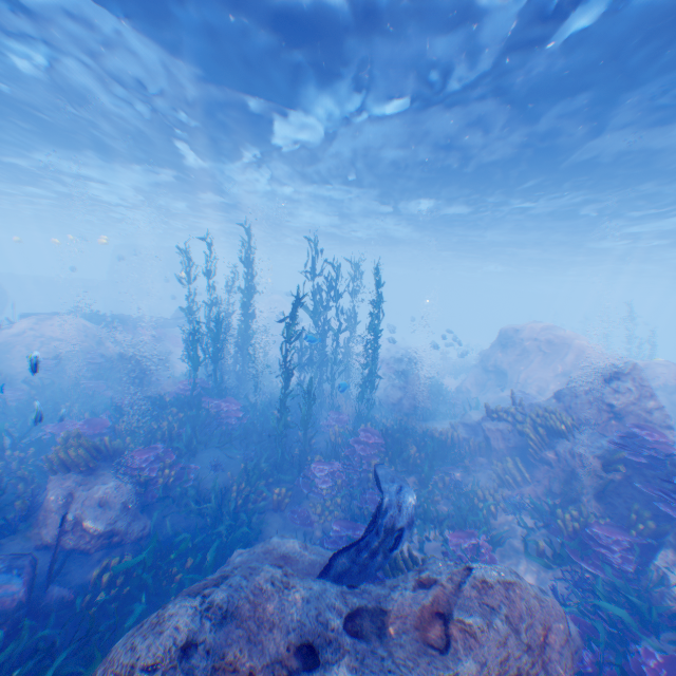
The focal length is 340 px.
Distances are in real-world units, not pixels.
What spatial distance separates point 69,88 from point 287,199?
13077mm

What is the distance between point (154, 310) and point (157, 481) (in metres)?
37.5

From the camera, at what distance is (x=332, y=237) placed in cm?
3616

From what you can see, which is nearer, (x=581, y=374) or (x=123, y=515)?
(x=123, y=515)

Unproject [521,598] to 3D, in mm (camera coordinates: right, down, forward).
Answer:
(2459, 3493, 4535)

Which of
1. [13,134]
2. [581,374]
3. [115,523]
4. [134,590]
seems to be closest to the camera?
[134,590]

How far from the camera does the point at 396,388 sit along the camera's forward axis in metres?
20.6

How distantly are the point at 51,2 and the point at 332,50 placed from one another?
7291 millimetres

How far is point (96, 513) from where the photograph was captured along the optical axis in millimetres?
7277

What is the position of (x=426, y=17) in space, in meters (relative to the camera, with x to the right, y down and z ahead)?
(2.12, -7.72, 8.14)

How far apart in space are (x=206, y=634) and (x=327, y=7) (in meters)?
12.2

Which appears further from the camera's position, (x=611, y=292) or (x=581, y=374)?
(x=611, y=292)

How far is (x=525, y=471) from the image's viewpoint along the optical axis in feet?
32.1

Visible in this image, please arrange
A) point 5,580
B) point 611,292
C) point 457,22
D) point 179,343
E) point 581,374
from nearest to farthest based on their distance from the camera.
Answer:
point 5,580 → point 457,22 → point 581,374 → point 179,343 → point 611,292

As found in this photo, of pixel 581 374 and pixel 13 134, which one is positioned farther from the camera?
pixel 13 134

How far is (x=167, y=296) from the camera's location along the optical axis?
42.3m

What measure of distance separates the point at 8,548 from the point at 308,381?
7.86 m

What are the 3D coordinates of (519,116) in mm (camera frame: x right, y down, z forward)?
(6314, -7713, 11781)

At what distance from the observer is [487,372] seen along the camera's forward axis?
70.5 ft

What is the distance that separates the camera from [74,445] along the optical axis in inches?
323

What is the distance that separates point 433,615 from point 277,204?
84.7ft

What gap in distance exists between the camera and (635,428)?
793cm

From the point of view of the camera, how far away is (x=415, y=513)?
9.48m
